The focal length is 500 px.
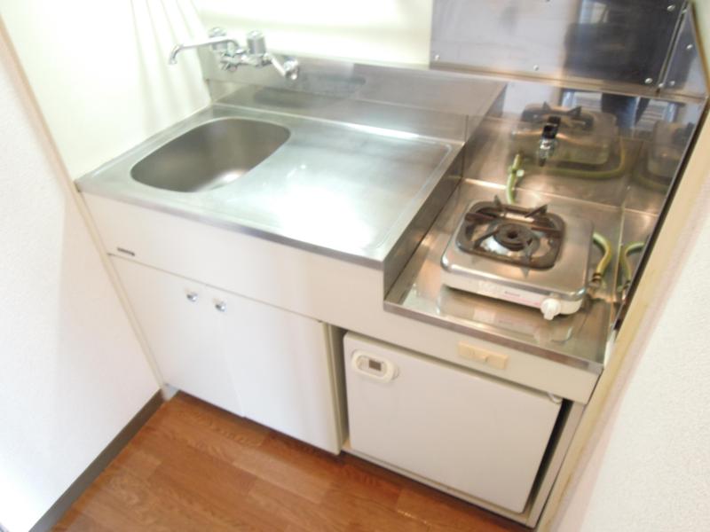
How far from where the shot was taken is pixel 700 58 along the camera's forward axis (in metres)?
0.85

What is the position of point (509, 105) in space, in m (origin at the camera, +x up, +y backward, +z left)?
(0.41, -1.29, -0.40)

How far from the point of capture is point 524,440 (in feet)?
3.80

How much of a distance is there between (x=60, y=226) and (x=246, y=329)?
0.55 metres

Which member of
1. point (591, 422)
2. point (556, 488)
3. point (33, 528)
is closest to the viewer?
point (591, 422)

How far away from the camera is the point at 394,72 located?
1.37 m

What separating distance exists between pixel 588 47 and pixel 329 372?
1.01 metres

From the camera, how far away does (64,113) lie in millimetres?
1238

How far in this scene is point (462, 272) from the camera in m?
1.06

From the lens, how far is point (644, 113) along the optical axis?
3.75 feet

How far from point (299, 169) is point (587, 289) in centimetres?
77

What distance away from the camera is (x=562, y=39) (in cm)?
118

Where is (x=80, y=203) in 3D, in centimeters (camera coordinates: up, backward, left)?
(17, -135, 74)

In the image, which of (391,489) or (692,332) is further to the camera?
(391,489)

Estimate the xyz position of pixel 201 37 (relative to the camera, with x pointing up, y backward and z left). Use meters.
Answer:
(0.73, -1.61, 0.49)

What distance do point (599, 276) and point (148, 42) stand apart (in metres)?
1.33

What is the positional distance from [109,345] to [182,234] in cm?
53

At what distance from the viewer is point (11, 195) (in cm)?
117

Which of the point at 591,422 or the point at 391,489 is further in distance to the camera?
the point at 391,489

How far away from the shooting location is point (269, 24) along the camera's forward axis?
4.98 ft

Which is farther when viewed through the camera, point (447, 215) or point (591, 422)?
point (447, 215)

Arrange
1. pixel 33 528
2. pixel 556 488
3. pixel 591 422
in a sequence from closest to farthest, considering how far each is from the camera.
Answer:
pixel 591 422 → pixel 556 488 → pixel 33 528

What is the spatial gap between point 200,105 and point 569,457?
148cm
